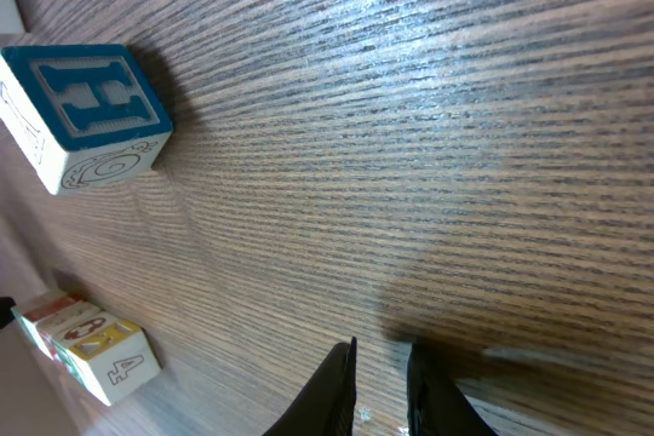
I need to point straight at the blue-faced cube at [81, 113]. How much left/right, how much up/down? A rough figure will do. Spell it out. Left: eight centimetres, up: five centimetres.
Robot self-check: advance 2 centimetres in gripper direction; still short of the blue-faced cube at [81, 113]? Yes.
